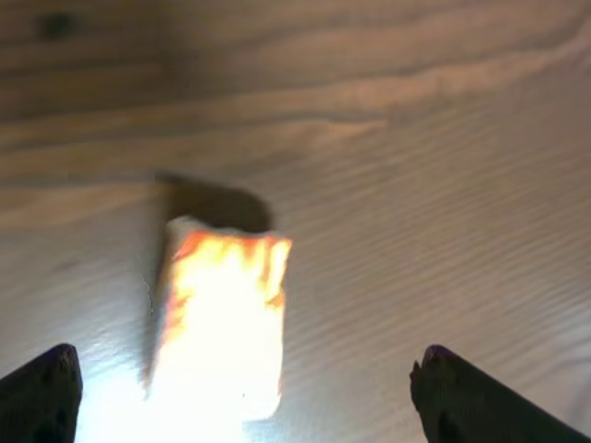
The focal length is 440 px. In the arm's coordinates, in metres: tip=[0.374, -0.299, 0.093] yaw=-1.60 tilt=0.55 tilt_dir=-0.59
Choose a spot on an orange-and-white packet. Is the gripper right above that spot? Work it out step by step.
Orange-and-white packet: at (216, 374)
Going straight down, the gripper lands at: (182, 305)
Offset right in the picture ≈ 0.014 m
Offset up in the picture ≈ -0.028 m
Picture right, in the arm's axes = (cos(yaw), sin(yaw)) = (cos(-1.60), sin(-1.60)) = (-0.029, -1.000)
Picture up, in the arm's axes = (-sin(yaw), cos(yaw)) = (1.000, -0.029)
Move = offset right × picture right + offset up × picture up = 0.014 × (-0.029, -1.000) + (-0.028) × (1.000, -0.029) = (-0.028, -0.013) m
New position = tip + move = (0.374, -0.299) + (-0.028, -0.013) = (0.346, -0.312) m
Distance to move = √((-0.028)² + (-0.013)²) = 0.031 m
Lined up (within 0.02 m)? 0.031 ≥ 0.02, so no
